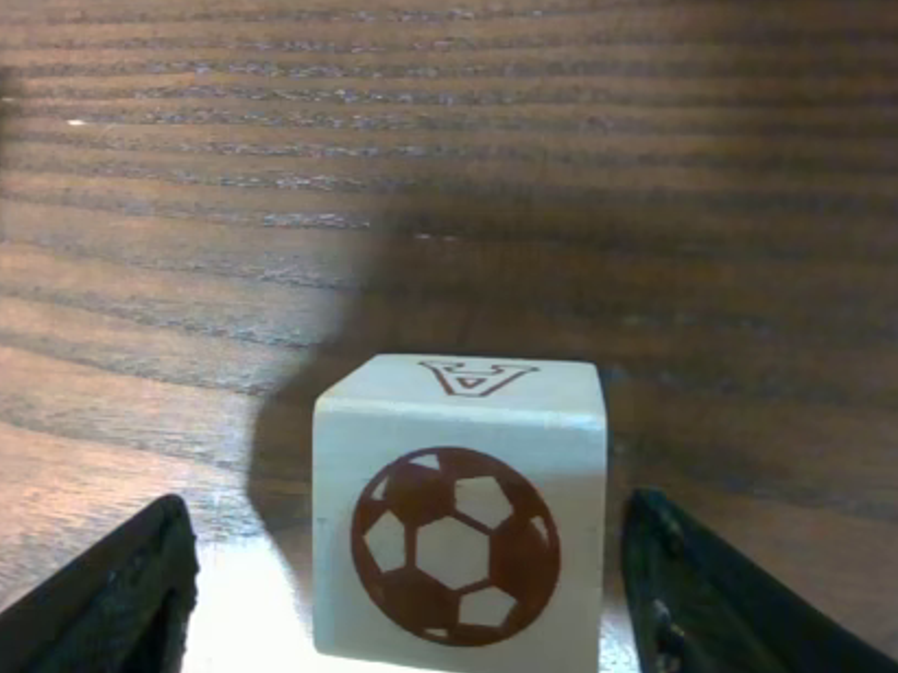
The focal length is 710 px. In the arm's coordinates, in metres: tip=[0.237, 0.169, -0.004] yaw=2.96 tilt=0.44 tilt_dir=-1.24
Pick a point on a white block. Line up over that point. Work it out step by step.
White block: at (459, 440)
Spot straight below the gripper: (396, 556)
Error right in the picture ≈ 0.011 m
Error up in the picture ≈ 0.021 m
Picture right, in the arm's axes = (cos(yaw), sin(yaw)) = (cos(2.96), sin(2.96)) = (-0.984, 0.181)
Picture up, in the arm's axes = (-sin(yaw), cos(yaw)) = (-0.181, -0.984)
Move = error right × picture right + error up × picture up = 0.011 × (-0.984, 0.181) + 0.021 × (-0.181, -0.984) = (-0.015, -0.019) m
Goal = tip + move = (0.237, 0.169) + (-0.015, -0.019) = (0.222, 0.150) m
Length of the move = √((-0.015)² + (-0.019)²) = 0.024 m
Lined up before moving (within 0.02 m)? 0.024 ≥ 0.02, so no
